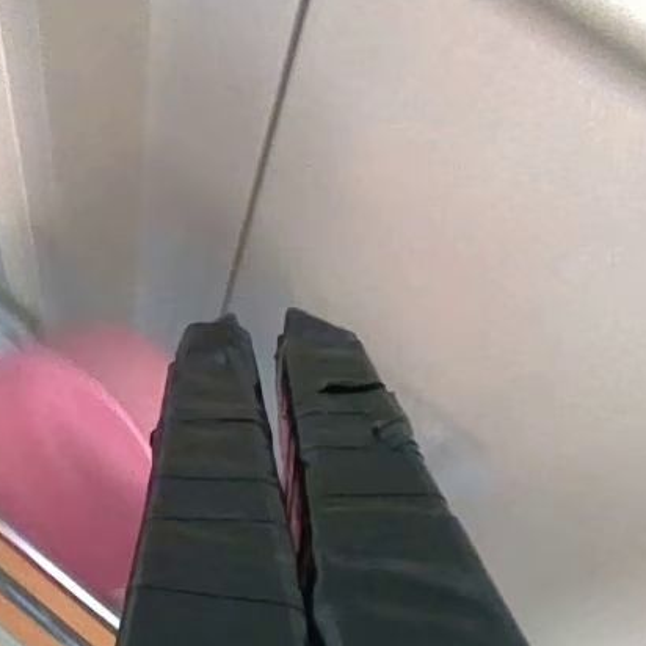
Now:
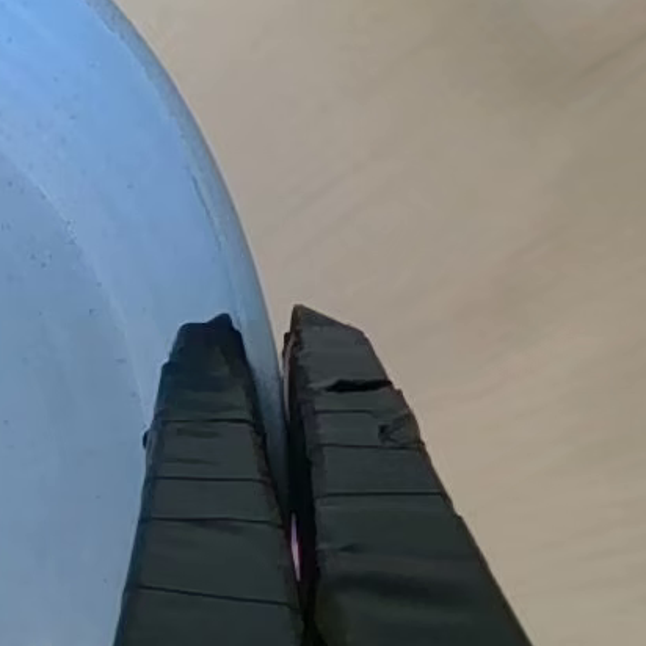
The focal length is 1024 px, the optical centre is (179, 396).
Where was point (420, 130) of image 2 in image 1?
out of view
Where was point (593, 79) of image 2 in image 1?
out of view
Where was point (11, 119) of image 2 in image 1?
out of view
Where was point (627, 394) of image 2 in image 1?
out of view
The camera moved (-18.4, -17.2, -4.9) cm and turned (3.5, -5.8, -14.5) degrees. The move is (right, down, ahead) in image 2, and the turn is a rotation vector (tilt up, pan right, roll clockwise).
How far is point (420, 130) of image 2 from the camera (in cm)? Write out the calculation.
In image 1: out of view, so can't triangulate
Depth by eye ~ 32.0 cm
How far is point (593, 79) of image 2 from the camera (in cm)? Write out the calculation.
In image 1: out of view, so can't triangulate
Depth by eye ~ 33.4 cm
